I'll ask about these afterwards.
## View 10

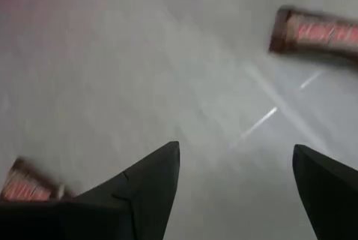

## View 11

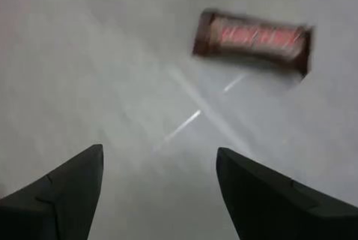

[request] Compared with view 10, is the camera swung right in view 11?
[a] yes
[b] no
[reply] a
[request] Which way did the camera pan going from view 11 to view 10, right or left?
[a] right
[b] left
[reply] b
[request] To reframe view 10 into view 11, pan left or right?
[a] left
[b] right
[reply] b
